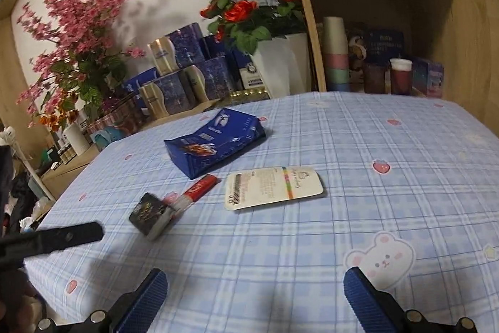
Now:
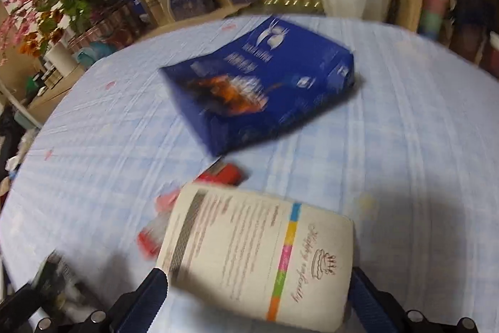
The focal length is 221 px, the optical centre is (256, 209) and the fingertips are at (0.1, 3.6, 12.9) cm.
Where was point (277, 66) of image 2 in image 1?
[224, 134]
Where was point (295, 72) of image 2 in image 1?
[231, 136]
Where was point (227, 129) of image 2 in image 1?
[196, 160]
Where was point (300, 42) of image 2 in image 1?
[236, 119]
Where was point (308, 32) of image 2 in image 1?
[240, 112]
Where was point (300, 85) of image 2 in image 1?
[233, 140]
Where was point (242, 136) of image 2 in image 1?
[203, 164]
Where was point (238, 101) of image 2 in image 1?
[203, 152]
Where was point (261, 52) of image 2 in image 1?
[217, 129]
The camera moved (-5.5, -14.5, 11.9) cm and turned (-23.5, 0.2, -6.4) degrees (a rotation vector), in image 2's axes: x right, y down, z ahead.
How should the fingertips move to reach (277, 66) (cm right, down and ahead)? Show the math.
Same point in image 1: (224, 134)
Lens distortion: too large to triangulate
Estimated depth: about 17.2 cm
Right of the camera: about 2.0 cm
Down from the camera: about -13.1 cm
Offset = (right, down, depth) - fingertips = (2.0, -13.1, 17.2) - (0.1, 3.6, 12.9) = (1.9, -16.7, 4.3) cm
Between the fingers? no
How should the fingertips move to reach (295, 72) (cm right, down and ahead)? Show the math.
Same point in image 1: (231, 136)
Lens distortion: too large to triangulate
Estimated depth: about 16.5 cm
Right of the camera: about 3.4 cm
Down from the camera: about -11.9 cm
Offset = (right, down, depth) - fingertips = (3.4, -11.9, 16.5) - (0.1, 3.6, 12.9) = (3.3, -15.5, 3.6) cm
Between the fingers? no
